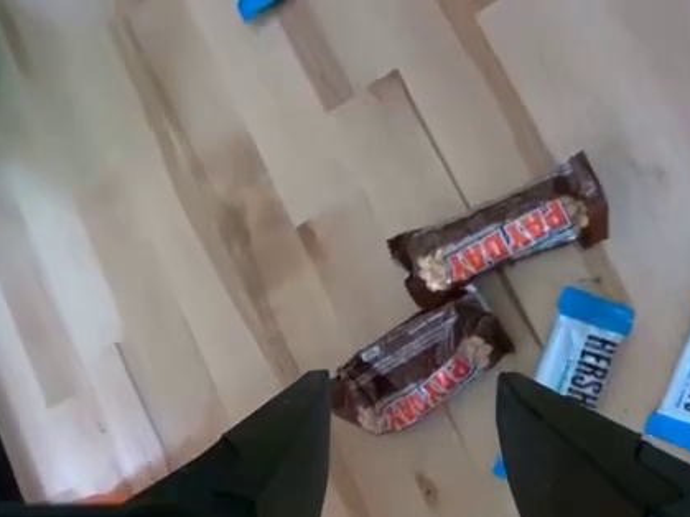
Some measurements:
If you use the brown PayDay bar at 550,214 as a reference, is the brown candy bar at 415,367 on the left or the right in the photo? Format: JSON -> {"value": "left"}
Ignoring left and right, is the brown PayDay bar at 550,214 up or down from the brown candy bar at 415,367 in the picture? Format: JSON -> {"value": "up"}
